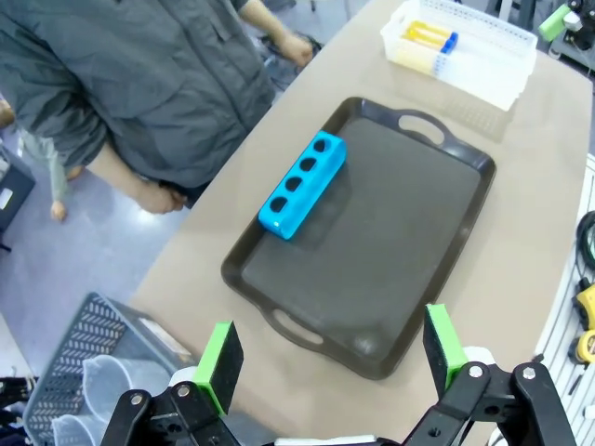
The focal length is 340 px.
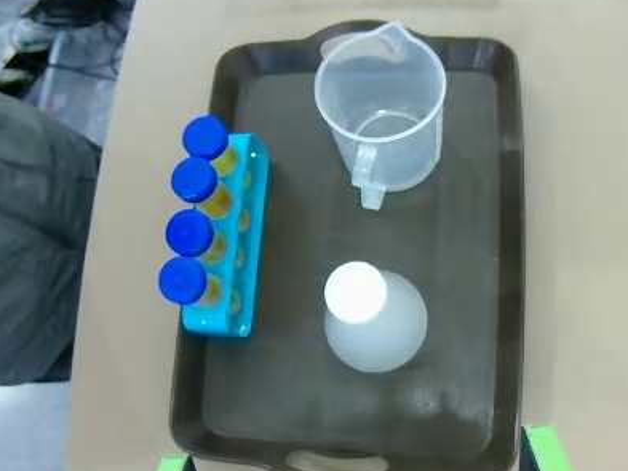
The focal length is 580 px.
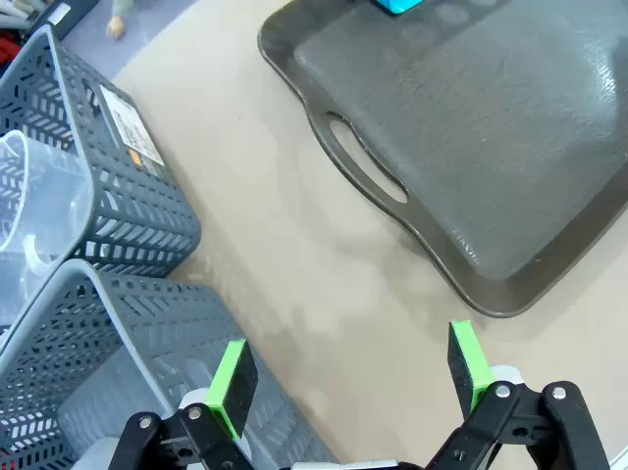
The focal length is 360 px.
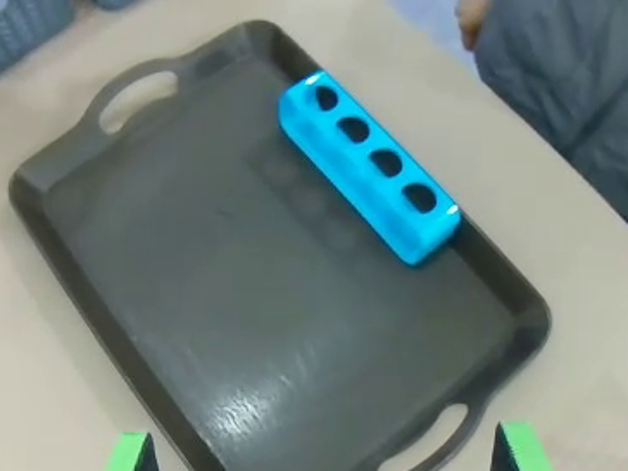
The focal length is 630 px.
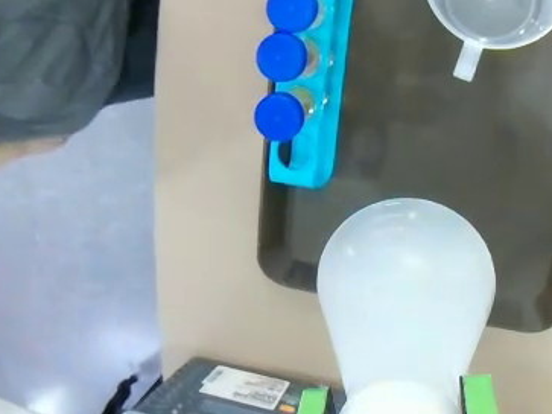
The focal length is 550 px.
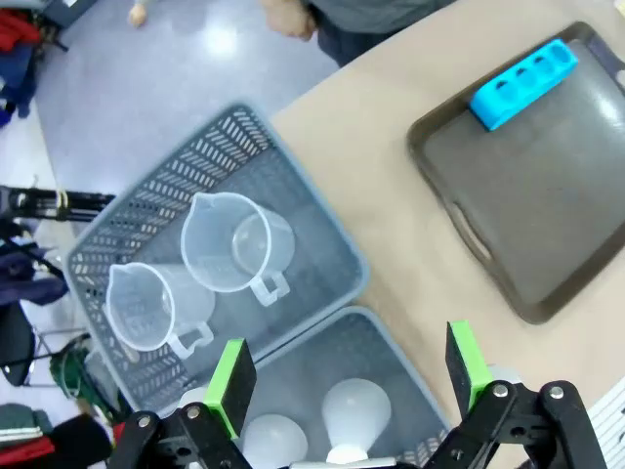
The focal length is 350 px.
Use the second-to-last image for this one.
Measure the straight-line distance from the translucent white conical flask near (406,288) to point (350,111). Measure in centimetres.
30.7 centimetres.

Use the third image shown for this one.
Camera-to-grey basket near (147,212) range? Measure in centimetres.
20.8 centimetres.

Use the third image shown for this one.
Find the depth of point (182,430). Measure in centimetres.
8.8 centimetres.

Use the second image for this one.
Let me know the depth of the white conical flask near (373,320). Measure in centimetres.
35.3 centimetres.

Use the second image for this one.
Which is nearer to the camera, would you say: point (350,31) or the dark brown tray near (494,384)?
The dark brown tray near (494,384).

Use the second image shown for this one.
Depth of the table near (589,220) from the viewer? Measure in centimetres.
47.2 centimetres.

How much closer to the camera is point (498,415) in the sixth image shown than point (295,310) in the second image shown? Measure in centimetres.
41.8 centimetres.

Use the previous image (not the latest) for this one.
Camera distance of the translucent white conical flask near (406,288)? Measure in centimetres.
19.1 centimetres.

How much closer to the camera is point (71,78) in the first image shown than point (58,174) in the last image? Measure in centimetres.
120.6 centimetres.

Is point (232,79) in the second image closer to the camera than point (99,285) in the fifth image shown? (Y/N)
Y.

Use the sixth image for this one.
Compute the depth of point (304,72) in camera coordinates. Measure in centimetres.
139.5 centimetres.

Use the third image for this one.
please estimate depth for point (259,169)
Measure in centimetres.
27.1 centimetres.

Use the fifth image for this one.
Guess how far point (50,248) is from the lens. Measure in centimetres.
184.2 centimetres.

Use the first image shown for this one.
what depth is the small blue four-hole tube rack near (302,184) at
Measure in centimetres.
47.8 centimetres.

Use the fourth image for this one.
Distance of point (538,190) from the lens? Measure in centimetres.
53.3 centimetres.

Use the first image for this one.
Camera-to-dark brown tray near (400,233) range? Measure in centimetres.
48.5 centimetres.

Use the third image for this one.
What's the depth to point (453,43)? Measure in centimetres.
23.9 centimetres.

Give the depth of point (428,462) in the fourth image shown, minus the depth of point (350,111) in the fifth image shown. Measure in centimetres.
-6.8 centimetres.

